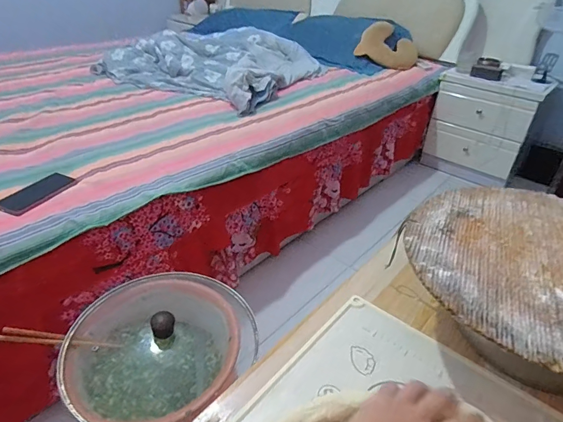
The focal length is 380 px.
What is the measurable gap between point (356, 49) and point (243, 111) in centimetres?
91.5

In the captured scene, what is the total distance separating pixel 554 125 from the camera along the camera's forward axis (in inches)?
76.74

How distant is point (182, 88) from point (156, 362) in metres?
1.14

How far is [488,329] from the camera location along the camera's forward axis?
39.5 centimetres

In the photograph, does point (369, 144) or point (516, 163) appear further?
point (516, 163)

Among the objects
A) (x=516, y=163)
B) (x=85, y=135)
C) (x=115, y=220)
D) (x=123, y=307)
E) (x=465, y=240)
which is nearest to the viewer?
(x=465, y=240)

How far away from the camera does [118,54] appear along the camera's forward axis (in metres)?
1.69

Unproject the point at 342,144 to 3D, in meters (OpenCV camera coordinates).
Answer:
(0.234, -0.258, 1.461)

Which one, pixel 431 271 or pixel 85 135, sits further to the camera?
pixel 85 135

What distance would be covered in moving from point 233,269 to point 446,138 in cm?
139.3

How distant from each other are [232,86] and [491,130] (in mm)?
1241

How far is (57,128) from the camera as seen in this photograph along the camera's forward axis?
1146 mm

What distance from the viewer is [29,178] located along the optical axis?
3.003ft

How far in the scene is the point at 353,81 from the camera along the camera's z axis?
169.1 centimetres

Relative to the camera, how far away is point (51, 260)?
2.633 feet

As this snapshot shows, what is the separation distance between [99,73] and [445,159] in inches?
68.62

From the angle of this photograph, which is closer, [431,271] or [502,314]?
[502,314]

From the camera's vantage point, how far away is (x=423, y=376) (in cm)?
49.1

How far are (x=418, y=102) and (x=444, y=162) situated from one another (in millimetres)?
403

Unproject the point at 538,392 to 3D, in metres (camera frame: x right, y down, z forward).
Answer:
(0.328, 0.231, 0.484)

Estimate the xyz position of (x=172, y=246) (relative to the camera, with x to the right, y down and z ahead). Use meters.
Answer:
(-0.296, 0.098, 1.034)

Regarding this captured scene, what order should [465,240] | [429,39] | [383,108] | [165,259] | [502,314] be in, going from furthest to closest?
[429,39], [383,108], [165,259], [465,240], [502,314]

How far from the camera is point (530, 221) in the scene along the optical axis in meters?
0.56
